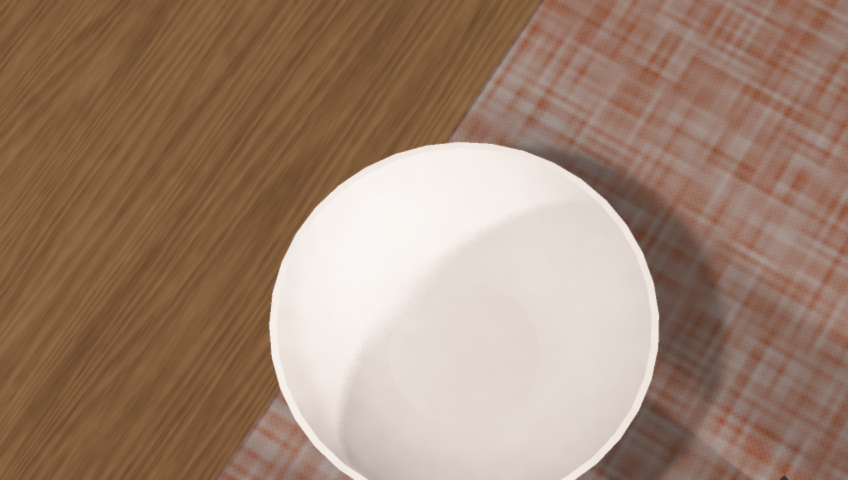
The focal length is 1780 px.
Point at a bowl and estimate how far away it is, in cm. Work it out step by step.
Position in the image: (464, 320)
Endpoints: (271, 310), (657, 310)
Size in the image = 657 - 271 = 386 px
Real size ≈ 16.1 cm
Distance = focal length · real size / size in the image = 1780 · 16.1 / 386 = 74.2 cm
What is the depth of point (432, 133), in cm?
159.5
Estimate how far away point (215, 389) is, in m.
1.514
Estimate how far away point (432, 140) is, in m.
1.592
